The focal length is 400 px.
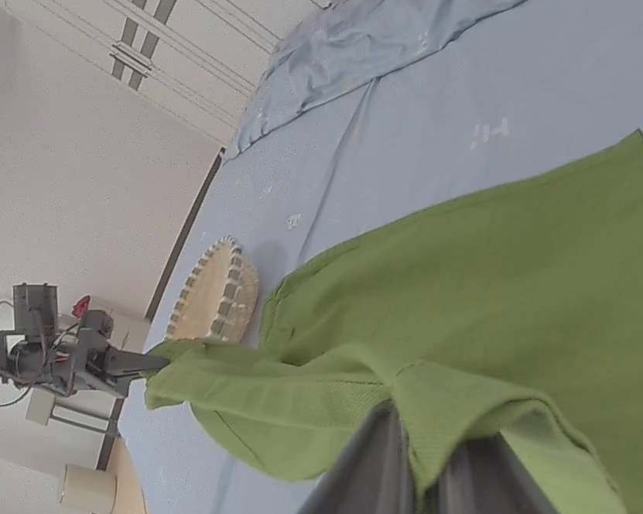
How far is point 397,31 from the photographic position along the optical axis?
0.610m

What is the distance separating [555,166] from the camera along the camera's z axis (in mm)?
301

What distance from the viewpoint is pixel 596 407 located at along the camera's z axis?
203 millimetres

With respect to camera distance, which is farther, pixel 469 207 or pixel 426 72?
pixel 426 72

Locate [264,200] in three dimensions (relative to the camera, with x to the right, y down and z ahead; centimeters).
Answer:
(-12.7, -12.2, 88.8)

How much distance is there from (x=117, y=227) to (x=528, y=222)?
3.665 metres

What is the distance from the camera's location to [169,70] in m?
1.961

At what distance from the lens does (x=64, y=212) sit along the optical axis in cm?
319.0

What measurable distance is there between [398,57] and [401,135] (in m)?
0.192

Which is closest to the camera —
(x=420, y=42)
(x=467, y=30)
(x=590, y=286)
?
(x=590, y=286)

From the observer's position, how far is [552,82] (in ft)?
1.096

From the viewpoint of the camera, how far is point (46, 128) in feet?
10.018

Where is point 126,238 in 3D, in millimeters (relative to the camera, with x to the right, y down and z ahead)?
(-1707, -128, 3455)

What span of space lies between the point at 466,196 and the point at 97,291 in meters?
3.621

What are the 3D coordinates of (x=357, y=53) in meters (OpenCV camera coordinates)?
(0.058, -0.390, 0.713)

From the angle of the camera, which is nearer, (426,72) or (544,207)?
(544,207)

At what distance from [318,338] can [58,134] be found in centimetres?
362.5

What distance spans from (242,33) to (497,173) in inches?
59.29

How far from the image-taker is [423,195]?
438mm

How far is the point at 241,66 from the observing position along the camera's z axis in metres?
1.729

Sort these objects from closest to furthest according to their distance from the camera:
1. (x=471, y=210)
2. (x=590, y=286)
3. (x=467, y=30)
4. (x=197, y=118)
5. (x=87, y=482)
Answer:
(x=590, y=286)
(x=471, y=210)
(x=467, y=30)
(x=197, y=118)
(x=87, y=482)

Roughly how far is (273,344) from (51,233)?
3.422m

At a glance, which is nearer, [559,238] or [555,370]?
[555,370]
